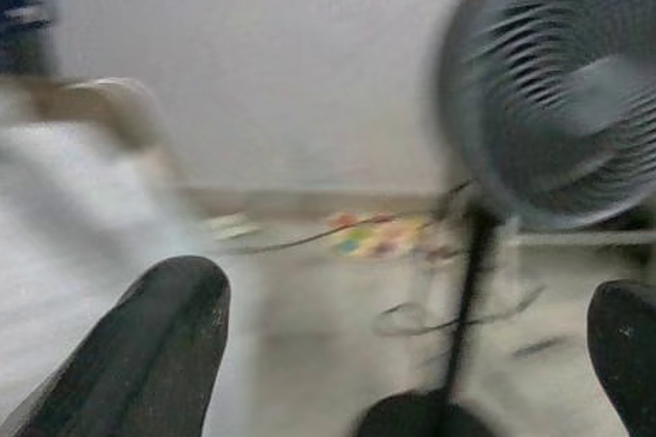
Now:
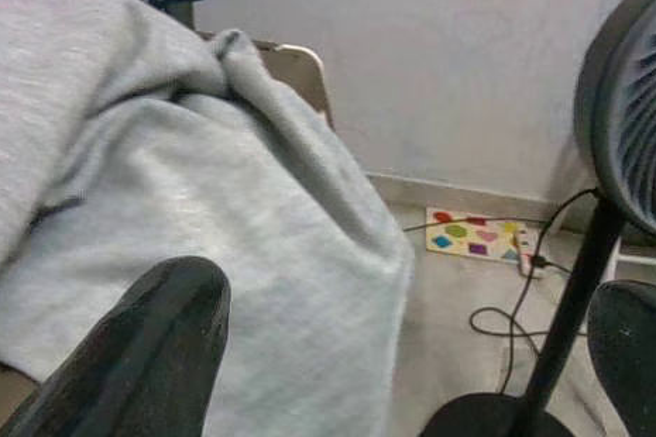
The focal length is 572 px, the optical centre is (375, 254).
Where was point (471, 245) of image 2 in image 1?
[379, 245]
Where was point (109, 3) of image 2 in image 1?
out of view
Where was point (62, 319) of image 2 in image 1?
out of view
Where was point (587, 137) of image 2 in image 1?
[448, 134]
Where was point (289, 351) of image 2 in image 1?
hidden
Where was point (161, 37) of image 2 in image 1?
out of view
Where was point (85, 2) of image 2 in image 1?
out of view
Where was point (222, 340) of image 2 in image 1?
on the gripper
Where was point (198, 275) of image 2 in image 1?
on the gripper
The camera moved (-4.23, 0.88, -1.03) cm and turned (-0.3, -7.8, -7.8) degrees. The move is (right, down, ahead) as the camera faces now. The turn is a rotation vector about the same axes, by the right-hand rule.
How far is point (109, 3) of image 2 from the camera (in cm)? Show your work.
In image 1: out of view, so can't triangulate
Estimated depth ≈ 18.0 cm
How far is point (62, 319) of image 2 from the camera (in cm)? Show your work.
In image 1: out of view, so can't triangulate
Estimated depth ≈ 13.1 cm
